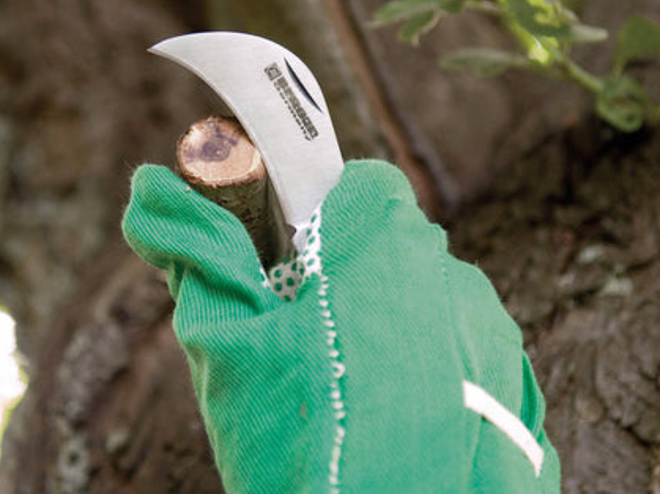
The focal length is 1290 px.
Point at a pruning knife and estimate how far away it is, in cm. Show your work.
Pixel: (270, 114)
Edges: (211, 32), (326, 194)
Size in pixels = sqrt((326 - 211)^2 + (194 - 32)^2) = 199 px
True size: about 5.9 cm
Distance from the camera = focal length * true size / size in pixels = 1290 * 5.9 / 199 = 38.2 cm
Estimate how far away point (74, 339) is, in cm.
61.3
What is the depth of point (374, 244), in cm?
37.0
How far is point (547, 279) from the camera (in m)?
0.574
